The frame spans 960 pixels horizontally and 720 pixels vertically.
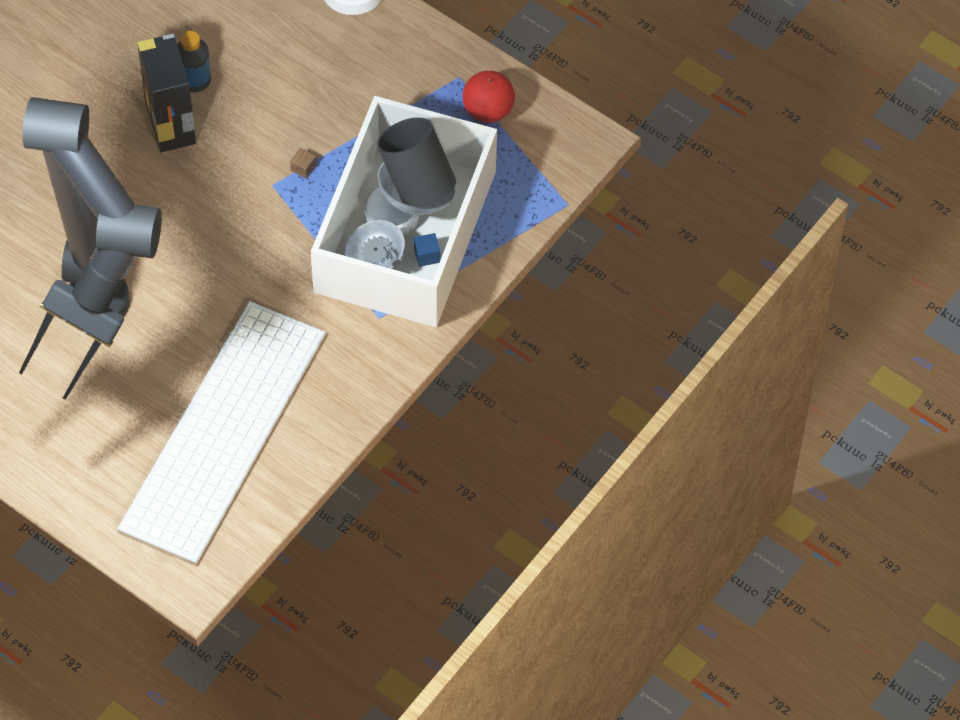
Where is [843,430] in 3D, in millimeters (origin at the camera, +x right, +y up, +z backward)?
(652, -127, -6068)

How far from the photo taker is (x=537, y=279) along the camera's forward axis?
20.406 feet

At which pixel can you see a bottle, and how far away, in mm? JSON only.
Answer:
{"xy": [195, 61], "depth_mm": 5334}

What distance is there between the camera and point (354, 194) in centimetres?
527.2

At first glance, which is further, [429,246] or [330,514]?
[330,514]

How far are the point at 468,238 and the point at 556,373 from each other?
910mm

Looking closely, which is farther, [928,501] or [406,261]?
[928,501]

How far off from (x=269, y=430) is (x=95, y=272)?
0.466m

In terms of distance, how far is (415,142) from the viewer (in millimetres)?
5211

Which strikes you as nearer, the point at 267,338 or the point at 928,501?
the point at 267,338

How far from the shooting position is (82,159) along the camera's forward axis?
4679 mm

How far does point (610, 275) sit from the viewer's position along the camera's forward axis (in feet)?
20.425

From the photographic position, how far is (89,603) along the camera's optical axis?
5881 mm

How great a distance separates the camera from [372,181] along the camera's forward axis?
5.316 m

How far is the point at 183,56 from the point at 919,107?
5.565ft

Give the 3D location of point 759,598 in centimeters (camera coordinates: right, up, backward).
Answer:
(48.8, -41.6, -590.0)

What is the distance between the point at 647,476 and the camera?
5033 millimetres

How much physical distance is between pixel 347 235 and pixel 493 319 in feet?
3.107
